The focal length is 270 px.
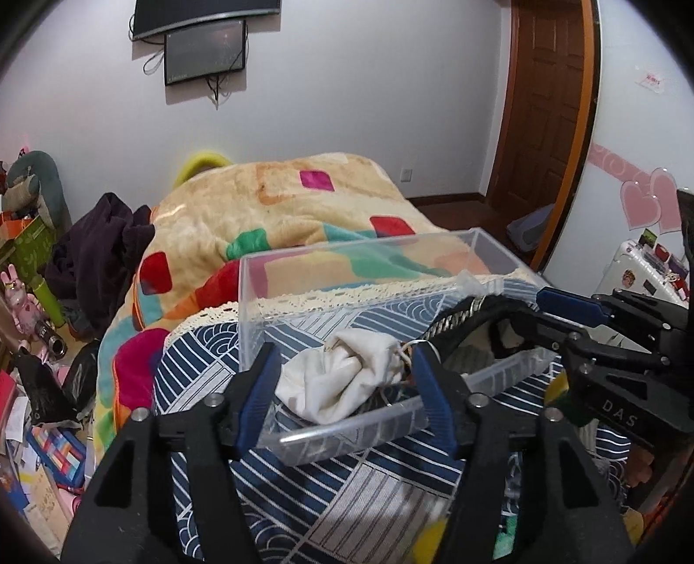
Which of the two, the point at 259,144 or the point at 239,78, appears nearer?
the point at 239,78

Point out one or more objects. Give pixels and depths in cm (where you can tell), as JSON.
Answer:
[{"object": "clear plastic bin", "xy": [373, 264]}, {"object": "colourful blanket", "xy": [277, 216], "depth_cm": 54.2}, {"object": "white cloth pouch", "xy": [343, 377], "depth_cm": 14.6}, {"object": "yellow-green sponge", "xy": [561, 391], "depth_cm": 15.6}, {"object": "door", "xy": [544, 106], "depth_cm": 119.1}, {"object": "dark garment", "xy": [98, 251]}]

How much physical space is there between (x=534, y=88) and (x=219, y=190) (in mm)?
2116

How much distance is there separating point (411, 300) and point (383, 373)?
15.4 cm

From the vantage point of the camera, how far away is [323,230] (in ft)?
1.58

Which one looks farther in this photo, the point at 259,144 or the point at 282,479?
the point at 259,144

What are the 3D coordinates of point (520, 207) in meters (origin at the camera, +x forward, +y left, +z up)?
(1.722, -1.353, 0.575)

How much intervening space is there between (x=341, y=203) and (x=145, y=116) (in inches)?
45.87

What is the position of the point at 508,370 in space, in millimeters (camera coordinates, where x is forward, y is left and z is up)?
(144, -104, -57)

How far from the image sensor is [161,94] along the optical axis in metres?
0.81

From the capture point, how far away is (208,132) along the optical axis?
3.450 ft

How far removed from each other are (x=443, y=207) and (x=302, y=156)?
1.14 meters

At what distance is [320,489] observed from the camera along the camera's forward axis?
0.455 feet

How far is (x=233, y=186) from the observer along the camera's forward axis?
1.943ft

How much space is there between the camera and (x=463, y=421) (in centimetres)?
6.6

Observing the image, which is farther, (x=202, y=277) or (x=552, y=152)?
(x=552, y=152)

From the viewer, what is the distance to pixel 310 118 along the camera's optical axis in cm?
123.0

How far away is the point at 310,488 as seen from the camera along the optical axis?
0.455 feet
